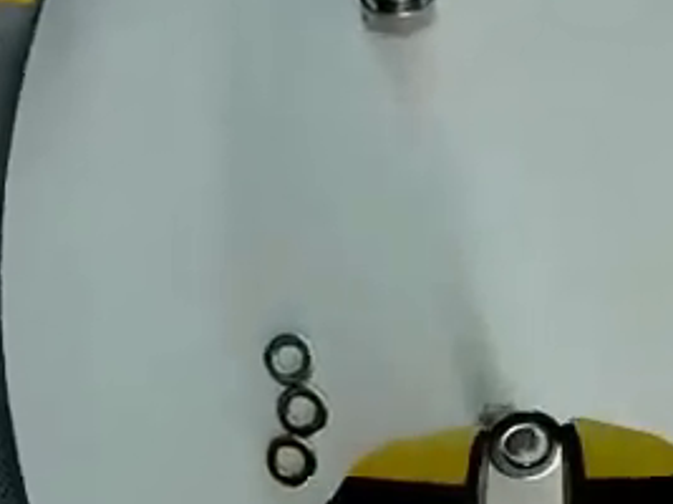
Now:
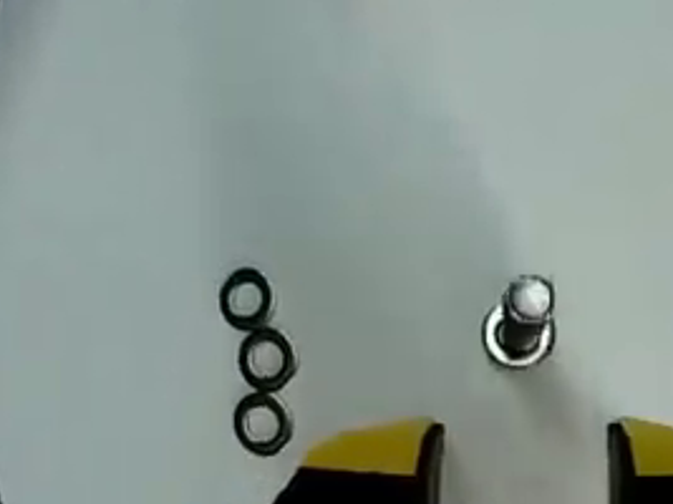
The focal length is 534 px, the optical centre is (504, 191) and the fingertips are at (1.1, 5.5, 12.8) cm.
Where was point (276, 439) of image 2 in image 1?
[301, 474]
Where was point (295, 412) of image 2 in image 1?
[320, 457]
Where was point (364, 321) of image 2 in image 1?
[386, 392]
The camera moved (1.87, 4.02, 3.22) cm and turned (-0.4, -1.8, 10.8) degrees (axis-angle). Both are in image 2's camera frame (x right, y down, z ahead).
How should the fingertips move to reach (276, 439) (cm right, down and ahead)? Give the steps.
Match in image 1: (301, 474)
Lens distortion: noticeable, but triangulation still works here
Without the rotation = (301, 474) rotated by (0.4, 1.8, -10.8) degrees = (376, 498)
Parallax in x = 376 - 276 = 100 px
Pixels from centre = 376 - 504 = -128 px
Depth = (focal length × move right - pixels from centre × move ahead) / parallax = (534 × 1.87 - (-128) × 3.22) / 100 = (998.58 - (-412.16)) / 100 = 1410.74 / 100 = 14.1 cm
Right of the camera ≈ -7.1 cm
Down from the camera ≈ 7.7 cm
Offset = (right, down, depth) - fingertips = (-7.1, 7.7, 14.1) - (1.1, 5.5, 12.8) = (-8.2, 2.2, 1.3) cm
Is that point where the fingertips would close? no
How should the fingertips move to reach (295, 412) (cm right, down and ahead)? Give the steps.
Match in image 1: (320, 457)
Lens distortion: noticeable, but triangulation still works here
Without the rotation = (320, 457) rotated by (0.4, 1.8, -10.8) degrees = (391, 478)
Parallax in x = 391 - 295 = 96 px
Pixels from centre = 391 - 504 = -113 px
Depth = (focal length × move right - pixels from centre × move ahead) / parallax = (534 × 1.87 - (-113) × 3.22) / 96 = (998.58 - (-363.86)) / 96 = 1362.44 / 96 = 14.2 cm
Right of the camera ≈ -6.3 cm
Down from the camera ≈ 6.7 cm
Offset = (right, down, depth) - fingertips = (-6.3, 6.7, 14.2) - (1.1, 5.5, 12.8) = (-7.4, 1.2, 1.4) cm
Is that point where the fingertips would close? no
